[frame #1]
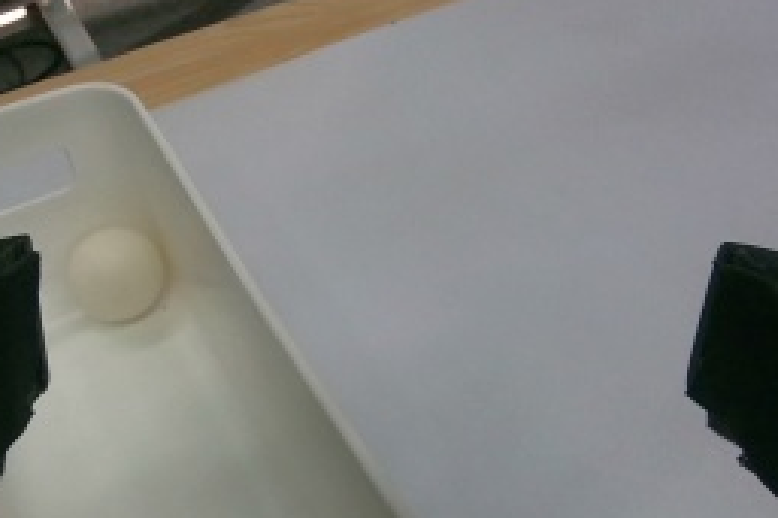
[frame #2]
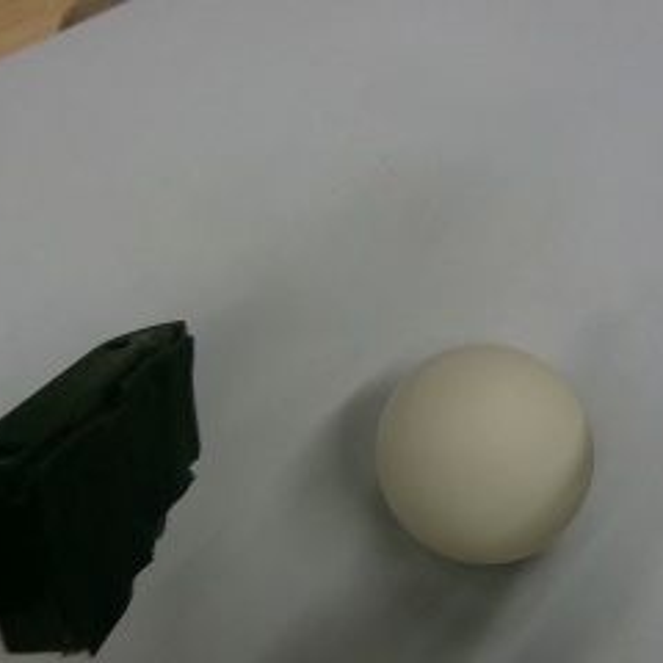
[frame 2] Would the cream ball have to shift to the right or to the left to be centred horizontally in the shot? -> left
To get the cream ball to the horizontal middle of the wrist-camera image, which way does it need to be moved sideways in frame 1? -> right
